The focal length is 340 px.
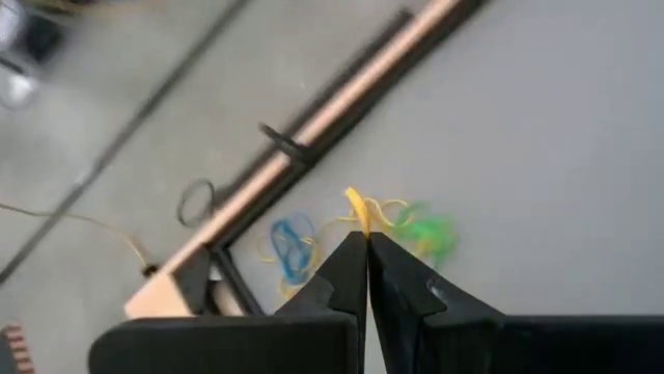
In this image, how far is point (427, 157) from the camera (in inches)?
13.77

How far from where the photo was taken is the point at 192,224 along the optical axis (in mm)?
1491

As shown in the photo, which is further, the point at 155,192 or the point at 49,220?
the point at 49,220

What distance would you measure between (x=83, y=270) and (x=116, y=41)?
1307 millimetres

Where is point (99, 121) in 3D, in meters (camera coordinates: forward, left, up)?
(1.872, 1.327, 0.389)

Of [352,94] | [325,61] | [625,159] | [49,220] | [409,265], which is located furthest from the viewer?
[49,220]

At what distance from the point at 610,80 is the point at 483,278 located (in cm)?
21.6

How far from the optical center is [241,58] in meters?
1.56

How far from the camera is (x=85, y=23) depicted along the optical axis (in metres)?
2.09

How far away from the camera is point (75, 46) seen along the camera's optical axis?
6.847 ft

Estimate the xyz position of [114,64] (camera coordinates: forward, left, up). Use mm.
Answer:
(1912, 1268, 720)

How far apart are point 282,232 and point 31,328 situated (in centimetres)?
213.6

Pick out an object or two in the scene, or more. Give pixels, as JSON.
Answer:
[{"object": "thin yellow rubber band", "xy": [356, 208]}]

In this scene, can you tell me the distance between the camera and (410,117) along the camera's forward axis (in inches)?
14.31

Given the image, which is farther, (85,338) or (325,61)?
(85,338)

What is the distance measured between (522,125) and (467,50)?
10.0 cm

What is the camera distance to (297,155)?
375 mm

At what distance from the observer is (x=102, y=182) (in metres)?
1.76
